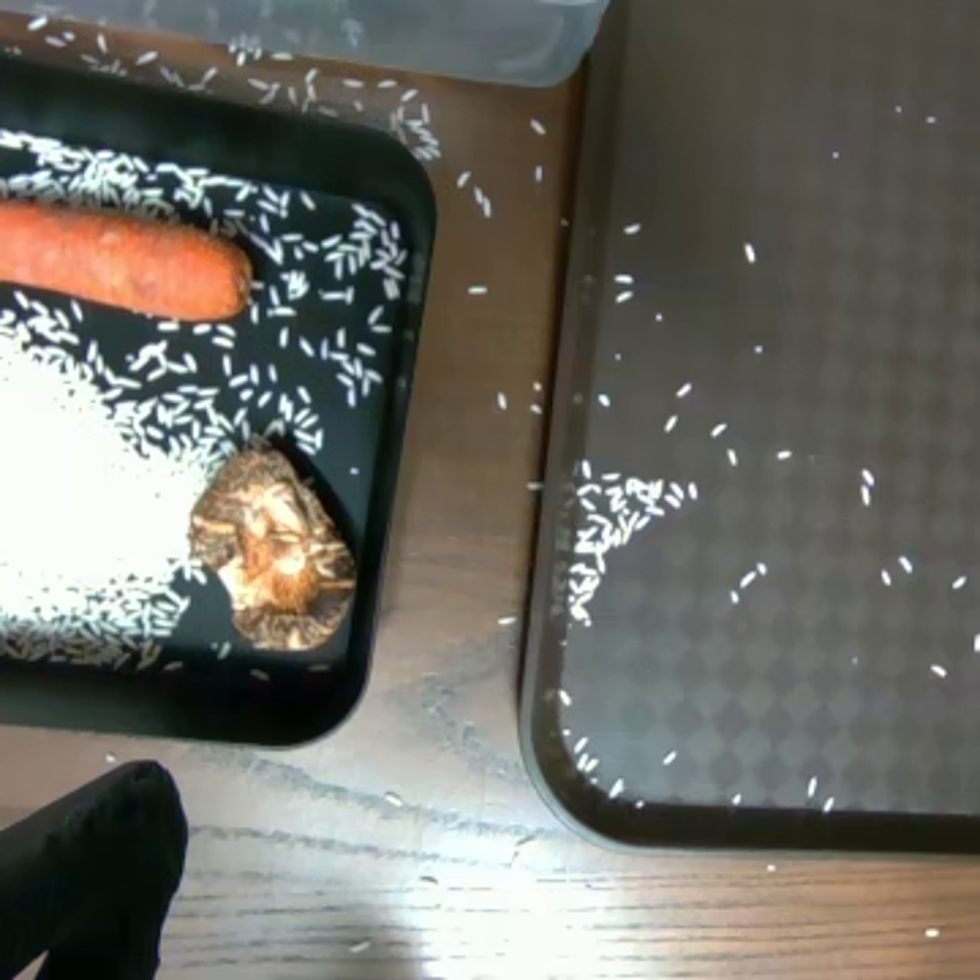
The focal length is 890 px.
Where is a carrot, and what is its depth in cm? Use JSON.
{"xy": [164, 270], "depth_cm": 26.2}
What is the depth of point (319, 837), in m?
0.298
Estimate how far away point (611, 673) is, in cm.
31.5
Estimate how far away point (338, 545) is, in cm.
27.8
